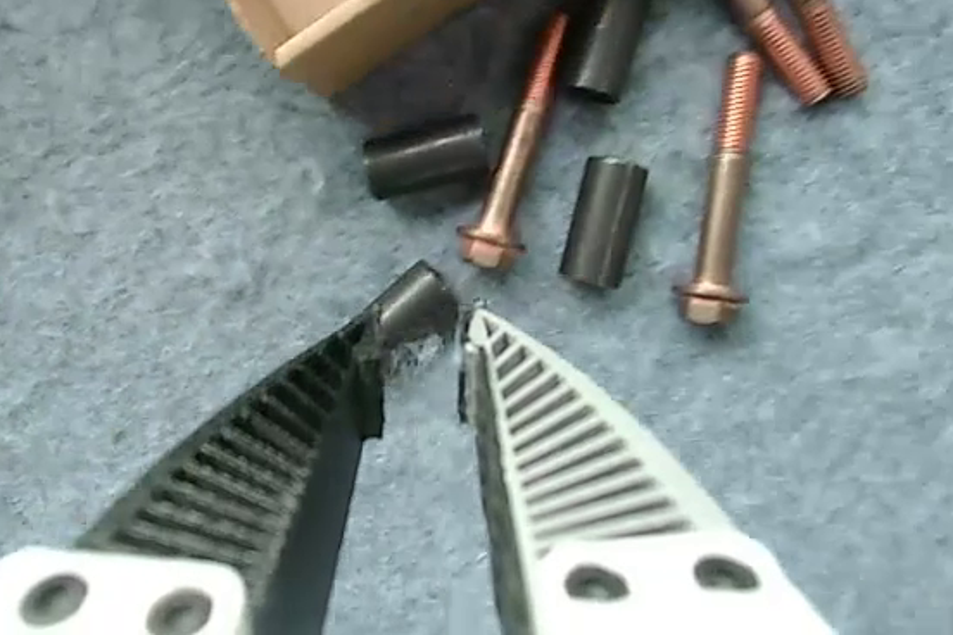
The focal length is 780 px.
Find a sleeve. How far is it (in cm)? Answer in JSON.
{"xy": [427, 156], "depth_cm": 21.8}
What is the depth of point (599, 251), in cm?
21.2
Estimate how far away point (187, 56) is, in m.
0.243
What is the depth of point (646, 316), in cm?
22.5
